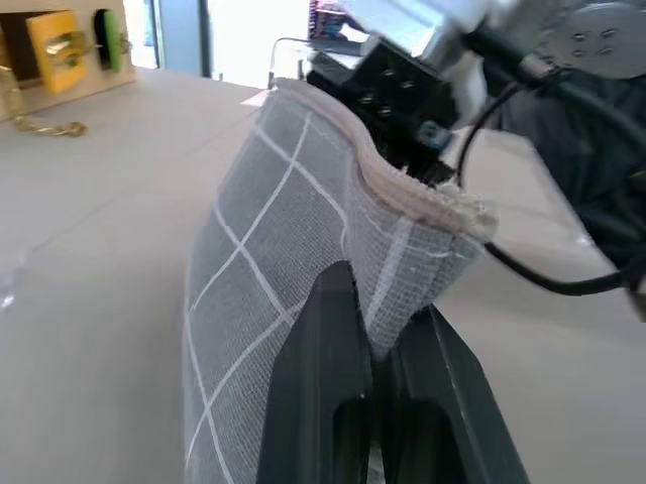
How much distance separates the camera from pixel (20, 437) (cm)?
15.1 cm.
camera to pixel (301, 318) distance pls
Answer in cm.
Pixel (301, 318) sits about 6.8 cm away.
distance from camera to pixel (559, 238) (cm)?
That's 34.5 cm.
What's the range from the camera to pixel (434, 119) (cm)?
Somewhere near 14.9 cm.
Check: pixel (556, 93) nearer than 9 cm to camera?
no
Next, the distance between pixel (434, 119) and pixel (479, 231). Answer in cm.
Roughly 9.9 cm in a straight line.
